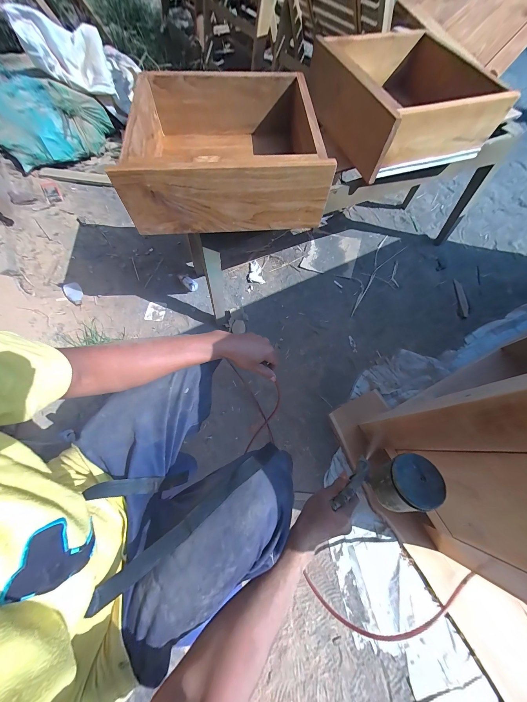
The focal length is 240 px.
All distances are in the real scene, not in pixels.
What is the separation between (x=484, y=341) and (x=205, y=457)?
3.728ft

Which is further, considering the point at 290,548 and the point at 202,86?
the point at 202,86

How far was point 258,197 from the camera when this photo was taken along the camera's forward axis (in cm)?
49.6

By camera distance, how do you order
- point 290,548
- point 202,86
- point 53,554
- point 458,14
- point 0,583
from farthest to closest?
point 458,14
point 202,86
point 290,548
point 53,554
point 0,583

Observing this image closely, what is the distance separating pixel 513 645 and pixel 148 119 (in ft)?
5.152

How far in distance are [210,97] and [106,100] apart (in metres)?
1.181

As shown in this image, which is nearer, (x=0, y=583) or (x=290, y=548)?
(x=0, y=583)

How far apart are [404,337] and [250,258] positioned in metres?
0.735

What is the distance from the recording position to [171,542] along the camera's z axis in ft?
1.132

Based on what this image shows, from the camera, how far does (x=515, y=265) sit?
3.530 feet

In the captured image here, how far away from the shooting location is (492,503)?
0.436 meters

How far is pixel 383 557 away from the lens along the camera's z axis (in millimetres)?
682

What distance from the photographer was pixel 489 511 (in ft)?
1.482

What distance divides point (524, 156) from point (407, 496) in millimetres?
2004

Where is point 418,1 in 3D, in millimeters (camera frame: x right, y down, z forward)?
(490, -1104, 755)

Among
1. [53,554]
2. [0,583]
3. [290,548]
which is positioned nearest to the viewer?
[0,583]

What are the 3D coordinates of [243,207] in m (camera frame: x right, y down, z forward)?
(-0.043, -0.307, 0.513)

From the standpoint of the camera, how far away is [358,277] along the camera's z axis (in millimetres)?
1037

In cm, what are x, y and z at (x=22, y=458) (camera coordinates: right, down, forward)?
(-26.4, 11.8, 26.3)

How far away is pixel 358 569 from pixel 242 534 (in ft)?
1.863

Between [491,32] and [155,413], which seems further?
[491,32]

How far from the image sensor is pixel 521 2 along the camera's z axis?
802mm

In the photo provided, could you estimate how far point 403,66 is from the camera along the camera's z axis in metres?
0.736
